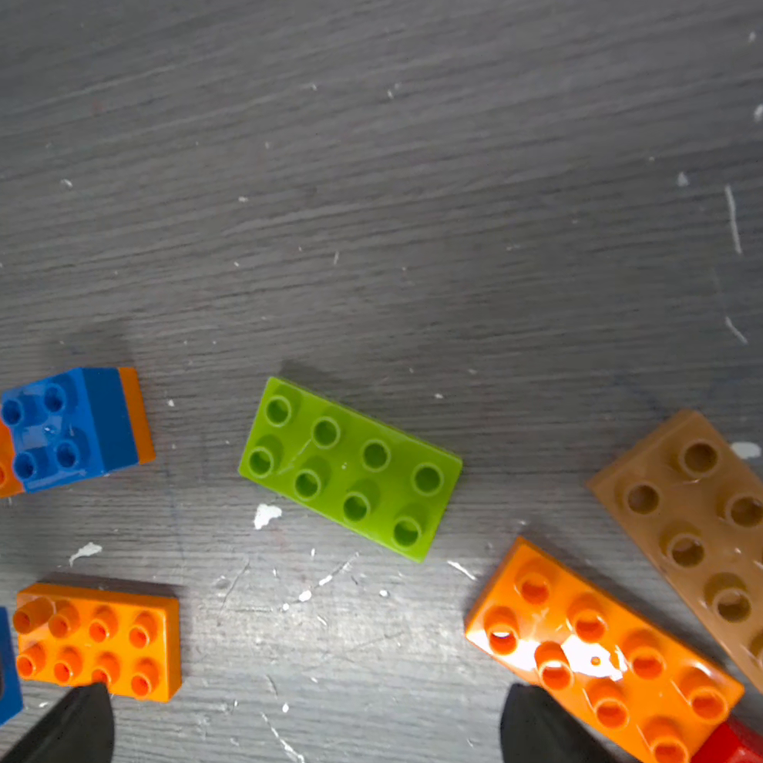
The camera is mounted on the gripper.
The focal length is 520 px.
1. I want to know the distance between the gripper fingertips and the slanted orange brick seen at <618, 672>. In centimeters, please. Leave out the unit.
9.2
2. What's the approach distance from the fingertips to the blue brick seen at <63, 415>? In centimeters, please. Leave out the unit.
7.5
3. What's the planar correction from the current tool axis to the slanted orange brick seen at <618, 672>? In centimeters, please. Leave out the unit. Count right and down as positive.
[7.9, 3.3]
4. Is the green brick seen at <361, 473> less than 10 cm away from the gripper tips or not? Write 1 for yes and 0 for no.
1
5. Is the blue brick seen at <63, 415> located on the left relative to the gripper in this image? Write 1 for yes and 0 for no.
1
